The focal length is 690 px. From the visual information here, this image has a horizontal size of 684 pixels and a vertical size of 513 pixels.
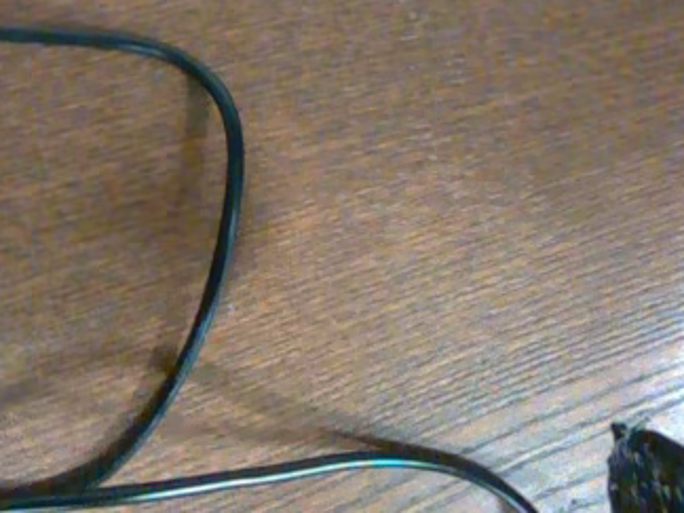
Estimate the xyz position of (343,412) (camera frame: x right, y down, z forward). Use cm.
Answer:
(0.0, 3.4, 15.2)

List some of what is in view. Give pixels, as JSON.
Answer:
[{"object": "cables", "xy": [235, 174]}]

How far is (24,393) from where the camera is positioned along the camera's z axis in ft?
0.45

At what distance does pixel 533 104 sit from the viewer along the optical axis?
0.520 feet

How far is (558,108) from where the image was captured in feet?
0.52

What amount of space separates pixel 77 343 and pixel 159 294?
0.064 feet

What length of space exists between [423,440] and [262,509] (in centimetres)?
3.8

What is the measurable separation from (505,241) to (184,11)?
8.7 centimetres

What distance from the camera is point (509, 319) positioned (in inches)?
6.25

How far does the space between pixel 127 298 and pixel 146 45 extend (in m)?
0.05

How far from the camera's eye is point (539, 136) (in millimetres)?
159

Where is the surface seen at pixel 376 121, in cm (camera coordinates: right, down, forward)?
(0.7, -3.0, 15.1)

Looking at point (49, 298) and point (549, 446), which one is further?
point (549, 446)

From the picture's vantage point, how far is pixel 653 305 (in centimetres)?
16.6

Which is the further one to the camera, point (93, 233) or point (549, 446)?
point (549, 446)

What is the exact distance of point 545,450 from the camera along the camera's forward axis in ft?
0.53

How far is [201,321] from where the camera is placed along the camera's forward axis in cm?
14.3
